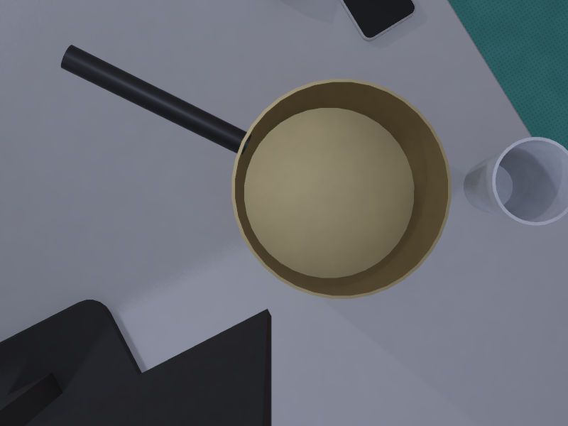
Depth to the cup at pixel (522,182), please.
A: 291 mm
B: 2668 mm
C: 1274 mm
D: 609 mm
D
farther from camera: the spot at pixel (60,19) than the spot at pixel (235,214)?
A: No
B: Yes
B
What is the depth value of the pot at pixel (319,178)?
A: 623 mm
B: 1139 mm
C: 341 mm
A
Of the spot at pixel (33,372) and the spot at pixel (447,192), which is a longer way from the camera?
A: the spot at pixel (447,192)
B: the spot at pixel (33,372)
B
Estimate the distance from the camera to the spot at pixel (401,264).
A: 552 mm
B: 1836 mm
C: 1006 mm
A
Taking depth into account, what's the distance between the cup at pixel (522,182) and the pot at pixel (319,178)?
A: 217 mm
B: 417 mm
A
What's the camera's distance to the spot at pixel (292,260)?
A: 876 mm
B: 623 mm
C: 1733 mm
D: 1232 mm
B
